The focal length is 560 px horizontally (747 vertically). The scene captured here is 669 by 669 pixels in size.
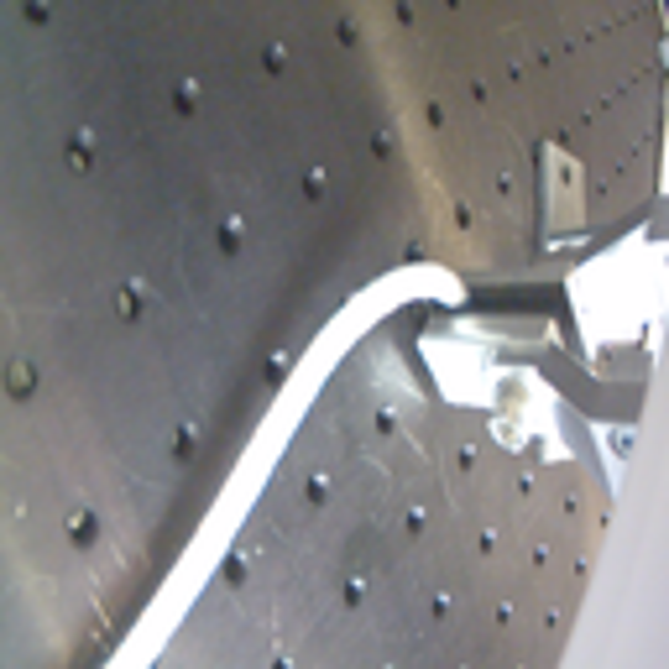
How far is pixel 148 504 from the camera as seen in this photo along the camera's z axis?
0.346 feet

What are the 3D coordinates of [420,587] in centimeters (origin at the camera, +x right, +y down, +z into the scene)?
(2.5, 5.3, 15.1)

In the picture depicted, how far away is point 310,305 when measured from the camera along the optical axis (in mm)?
130

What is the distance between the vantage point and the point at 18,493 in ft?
0.295

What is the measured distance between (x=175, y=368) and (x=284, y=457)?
0.030m

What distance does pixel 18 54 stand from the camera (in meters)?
0.090

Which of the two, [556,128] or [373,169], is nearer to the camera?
[373,169]

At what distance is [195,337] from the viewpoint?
0.112 m

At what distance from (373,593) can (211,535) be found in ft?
0.174

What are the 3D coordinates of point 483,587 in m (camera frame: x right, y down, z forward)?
(0.049, 0.060, 0.168)

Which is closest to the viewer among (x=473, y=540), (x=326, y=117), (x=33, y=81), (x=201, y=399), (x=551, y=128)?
(x=33, y=81)

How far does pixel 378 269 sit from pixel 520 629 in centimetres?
11.3

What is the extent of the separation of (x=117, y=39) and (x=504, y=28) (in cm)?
13.7

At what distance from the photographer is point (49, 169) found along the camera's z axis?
3.71 inches

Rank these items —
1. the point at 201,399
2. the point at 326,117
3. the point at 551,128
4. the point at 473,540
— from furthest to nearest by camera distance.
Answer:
the point at 551,128 > the point at 473,540 > the point at 326,117 > the point at 201,399

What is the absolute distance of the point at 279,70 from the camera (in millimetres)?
125

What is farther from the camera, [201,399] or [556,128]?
[556,128]

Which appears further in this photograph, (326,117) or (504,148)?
(504,148)

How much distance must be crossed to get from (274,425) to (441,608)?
0.077m

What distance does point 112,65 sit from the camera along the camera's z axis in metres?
0.101

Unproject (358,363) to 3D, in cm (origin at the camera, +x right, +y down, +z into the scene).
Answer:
(0.7, 0.4, 13.8)

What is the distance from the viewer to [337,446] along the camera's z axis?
0.134 meters
